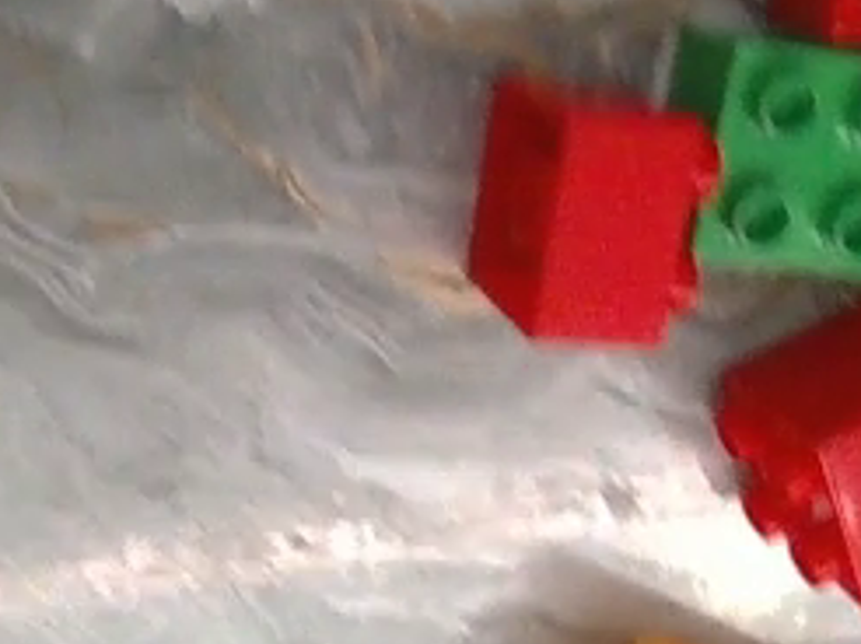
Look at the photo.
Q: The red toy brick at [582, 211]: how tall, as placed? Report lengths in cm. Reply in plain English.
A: It's 3.1cm tall.
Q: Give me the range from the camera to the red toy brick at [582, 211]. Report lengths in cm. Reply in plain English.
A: About 17.9cm from the camera.
